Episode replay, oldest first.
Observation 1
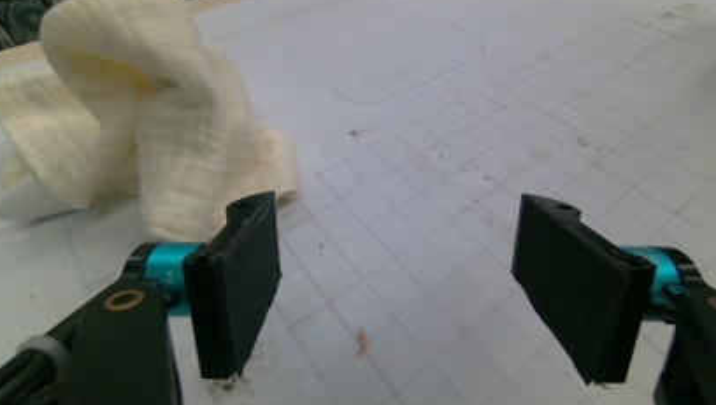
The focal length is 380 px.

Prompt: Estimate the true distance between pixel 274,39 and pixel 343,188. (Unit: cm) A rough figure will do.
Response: 19 centimetres

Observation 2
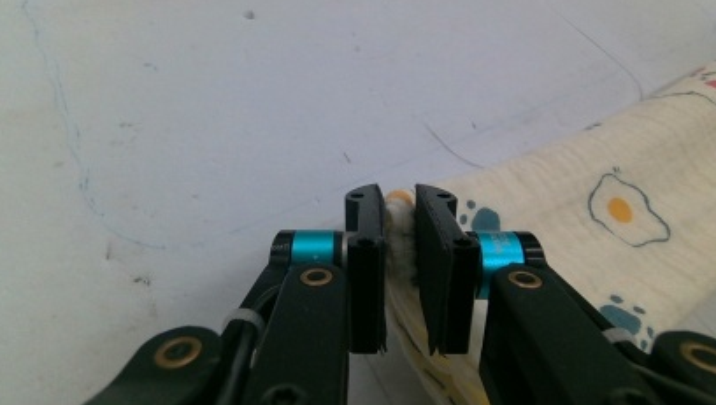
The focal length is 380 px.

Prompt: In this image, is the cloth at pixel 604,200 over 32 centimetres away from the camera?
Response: no

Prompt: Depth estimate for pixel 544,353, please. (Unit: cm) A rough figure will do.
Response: 5 centimetres

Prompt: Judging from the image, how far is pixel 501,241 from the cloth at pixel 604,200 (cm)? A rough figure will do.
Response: 8 centimetres

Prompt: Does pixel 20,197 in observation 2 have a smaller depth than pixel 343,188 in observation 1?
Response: yes

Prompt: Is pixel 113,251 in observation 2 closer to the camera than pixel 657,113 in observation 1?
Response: yes

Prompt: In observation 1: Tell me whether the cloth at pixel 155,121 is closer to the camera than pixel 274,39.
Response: yes

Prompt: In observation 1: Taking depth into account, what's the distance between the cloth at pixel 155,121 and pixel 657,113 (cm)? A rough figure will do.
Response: 31 centimetres

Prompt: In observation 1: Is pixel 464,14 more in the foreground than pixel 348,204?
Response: no

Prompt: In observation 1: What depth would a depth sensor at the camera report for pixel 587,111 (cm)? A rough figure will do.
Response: 26 centimetres

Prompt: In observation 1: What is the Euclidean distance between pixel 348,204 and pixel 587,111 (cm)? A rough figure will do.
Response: 18 centimetres

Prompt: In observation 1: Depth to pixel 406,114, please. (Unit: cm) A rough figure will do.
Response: 26 centimetres

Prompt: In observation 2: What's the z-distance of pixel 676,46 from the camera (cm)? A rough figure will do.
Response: 25 centimetres

